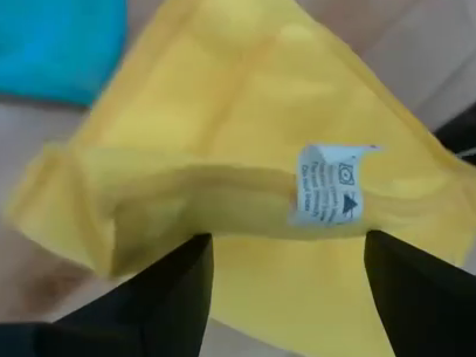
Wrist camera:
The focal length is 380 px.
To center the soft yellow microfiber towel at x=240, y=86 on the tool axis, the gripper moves 2 cm to the left and 4 cm up.
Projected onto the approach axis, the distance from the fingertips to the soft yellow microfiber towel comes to 6 cm.
